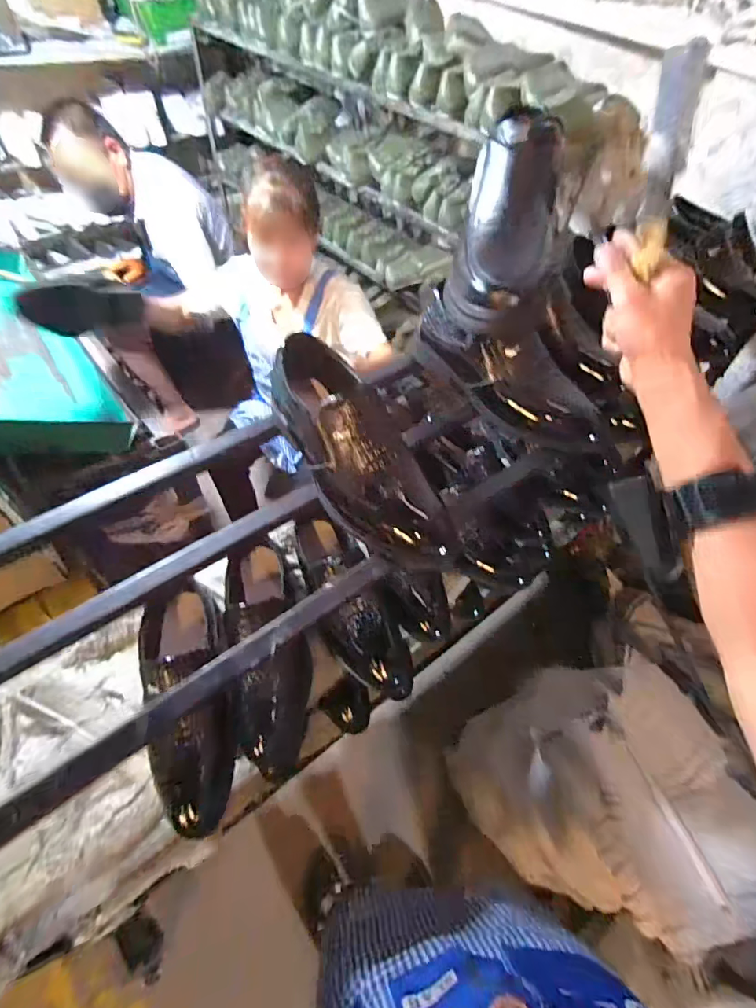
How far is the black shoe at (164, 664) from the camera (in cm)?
50.7
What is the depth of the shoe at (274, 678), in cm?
57.3
